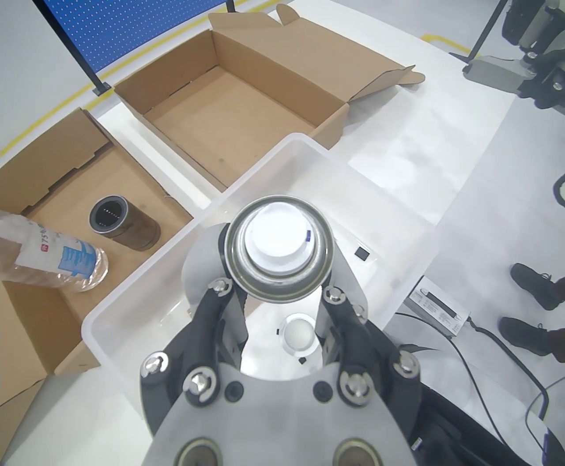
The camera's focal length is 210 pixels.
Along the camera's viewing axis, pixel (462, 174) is 33cm out.
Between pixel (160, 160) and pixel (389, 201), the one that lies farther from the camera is pixel (160, 160).
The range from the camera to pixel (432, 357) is 63cm.
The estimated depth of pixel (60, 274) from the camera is 22cm.
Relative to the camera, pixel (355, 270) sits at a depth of 28cm.
